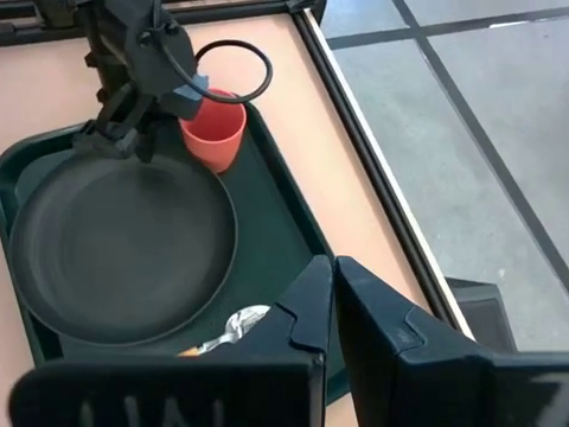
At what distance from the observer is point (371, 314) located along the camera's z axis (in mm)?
70

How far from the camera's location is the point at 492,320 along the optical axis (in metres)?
0.931

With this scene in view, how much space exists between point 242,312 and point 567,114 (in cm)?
243.8

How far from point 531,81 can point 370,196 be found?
86.39 inches

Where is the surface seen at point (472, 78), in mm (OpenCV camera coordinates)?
(1049, -751, 2092)

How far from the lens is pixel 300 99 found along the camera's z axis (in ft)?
2.104

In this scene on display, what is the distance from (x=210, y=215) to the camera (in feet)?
1.759

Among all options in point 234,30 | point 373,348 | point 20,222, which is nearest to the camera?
point 373,348

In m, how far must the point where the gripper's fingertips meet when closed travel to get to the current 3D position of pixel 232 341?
0.397

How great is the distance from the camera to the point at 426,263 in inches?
21.36

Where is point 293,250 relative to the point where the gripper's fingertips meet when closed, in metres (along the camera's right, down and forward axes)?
(-0.003, 0.033, 0.425)

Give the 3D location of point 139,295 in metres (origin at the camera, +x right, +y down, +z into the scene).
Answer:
(-0.177, 0.101, 0.480)

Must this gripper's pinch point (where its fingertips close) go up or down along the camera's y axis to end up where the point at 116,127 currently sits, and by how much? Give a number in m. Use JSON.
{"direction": "up", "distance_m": 0.105}

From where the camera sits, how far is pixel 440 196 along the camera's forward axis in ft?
5.695

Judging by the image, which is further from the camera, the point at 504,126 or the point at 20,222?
the point at 504,126

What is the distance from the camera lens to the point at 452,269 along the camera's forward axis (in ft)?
5.222

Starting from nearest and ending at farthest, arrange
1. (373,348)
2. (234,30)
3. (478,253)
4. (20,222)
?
(373,348)
(20,222)
(234,30)
(478,253)

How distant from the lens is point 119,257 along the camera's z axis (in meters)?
0.495

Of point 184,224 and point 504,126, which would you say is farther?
point 504,126

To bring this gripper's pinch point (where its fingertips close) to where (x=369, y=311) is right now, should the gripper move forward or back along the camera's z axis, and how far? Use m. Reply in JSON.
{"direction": "back", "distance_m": 0.036}

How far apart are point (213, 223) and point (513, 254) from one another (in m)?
1.621

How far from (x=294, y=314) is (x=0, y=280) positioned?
520 millimetres

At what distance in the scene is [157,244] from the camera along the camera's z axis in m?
0.508

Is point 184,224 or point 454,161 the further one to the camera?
point 454,161

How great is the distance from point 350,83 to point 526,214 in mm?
1066

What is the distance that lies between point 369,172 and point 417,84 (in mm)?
1633

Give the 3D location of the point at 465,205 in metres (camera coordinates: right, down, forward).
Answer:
(0.837, -0.036, 1.739)
